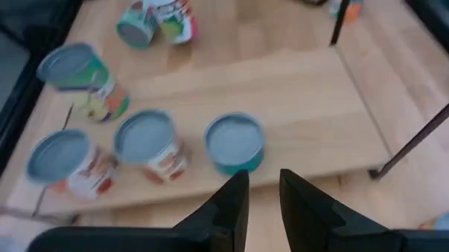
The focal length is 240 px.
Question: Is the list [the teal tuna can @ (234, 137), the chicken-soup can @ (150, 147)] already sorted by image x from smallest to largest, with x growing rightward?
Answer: no

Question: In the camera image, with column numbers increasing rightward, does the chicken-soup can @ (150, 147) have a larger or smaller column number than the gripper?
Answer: smaller

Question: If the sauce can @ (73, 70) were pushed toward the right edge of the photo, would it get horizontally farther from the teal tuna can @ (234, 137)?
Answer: no

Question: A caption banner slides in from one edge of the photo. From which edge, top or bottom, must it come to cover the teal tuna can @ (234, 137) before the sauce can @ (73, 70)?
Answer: bottom

